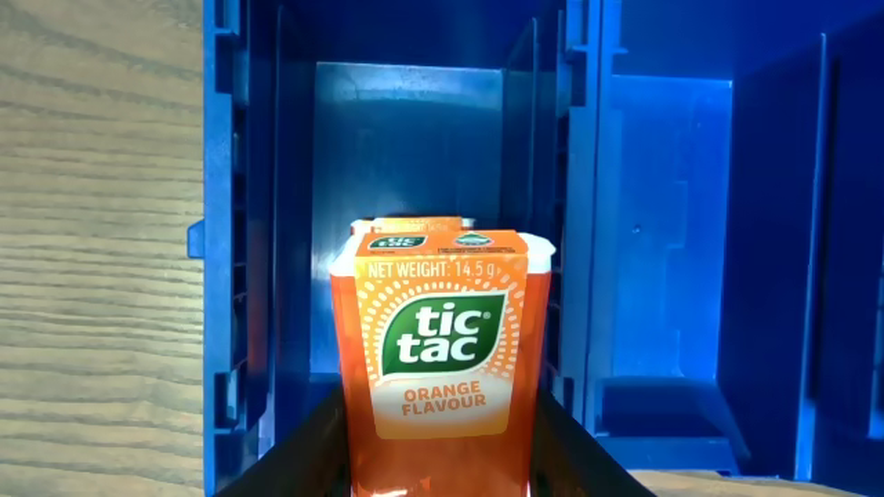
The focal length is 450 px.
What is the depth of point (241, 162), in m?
0.106
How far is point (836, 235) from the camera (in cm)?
14.6
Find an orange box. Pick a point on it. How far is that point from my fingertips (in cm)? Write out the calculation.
Where the fingertips would meet: at (433, 415), depth ~ 9.6 cm
Orange box: at (439, 290), depth ~ 7.2 cm
Ahead = object depth - fingertip depth = 7.2 - 9.6 = -2.4 cm
Right of the fingertips ~ 0.1 cm
Down from the fingertips ~ -2.9 cm
Straight-line distance = sqrt(ahead**2 + right**2 + down**2) = sqrt((-2.4)**2 + 0.1**2 + (-2.9)**2) = 3.8 cm
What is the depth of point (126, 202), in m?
0.185
